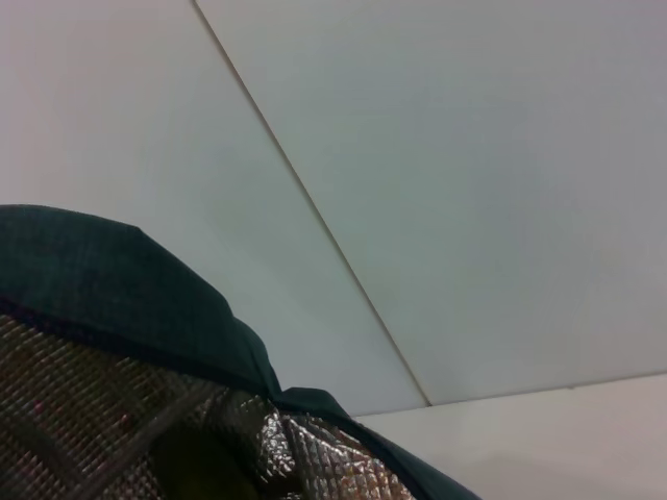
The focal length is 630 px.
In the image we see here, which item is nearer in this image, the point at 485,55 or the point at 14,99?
the point at 485,55

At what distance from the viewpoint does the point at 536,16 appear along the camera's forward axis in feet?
1.079

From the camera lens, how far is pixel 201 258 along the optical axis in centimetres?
53.0

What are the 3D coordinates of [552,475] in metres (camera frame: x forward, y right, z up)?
(0.392, 0.131, -0.137)

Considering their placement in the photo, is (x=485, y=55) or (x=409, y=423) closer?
(x=485, y=55)

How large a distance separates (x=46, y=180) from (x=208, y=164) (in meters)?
0.187

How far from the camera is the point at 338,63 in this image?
1.277 feet

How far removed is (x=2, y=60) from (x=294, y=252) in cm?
28.8

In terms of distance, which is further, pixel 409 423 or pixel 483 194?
pixel 409 423

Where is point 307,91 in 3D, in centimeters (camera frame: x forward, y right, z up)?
(40.8, -2.1, 10.4)

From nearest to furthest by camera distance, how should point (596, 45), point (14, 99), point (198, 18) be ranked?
point (596, 45)
point (198, 18)
point (14, 99)

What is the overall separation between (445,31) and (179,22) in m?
0.183

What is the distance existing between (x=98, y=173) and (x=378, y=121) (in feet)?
0.869

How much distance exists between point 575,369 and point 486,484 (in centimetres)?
9.7

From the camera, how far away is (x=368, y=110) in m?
0.396

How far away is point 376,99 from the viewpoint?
39.0 cm

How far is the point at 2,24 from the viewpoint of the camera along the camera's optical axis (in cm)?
49.8

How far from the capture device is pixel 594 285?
38.8 cm

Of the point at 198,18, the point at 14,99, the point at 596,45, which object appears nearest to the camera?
the point at 596,45

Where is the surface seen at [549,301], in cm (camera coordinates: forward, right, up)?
(40.7, 13.4, -3.2)

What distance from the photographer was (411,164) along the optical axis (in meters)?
0.401

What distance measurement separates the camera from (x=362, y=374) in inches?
20.34

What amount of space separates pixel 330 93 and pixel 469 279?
15.3cm
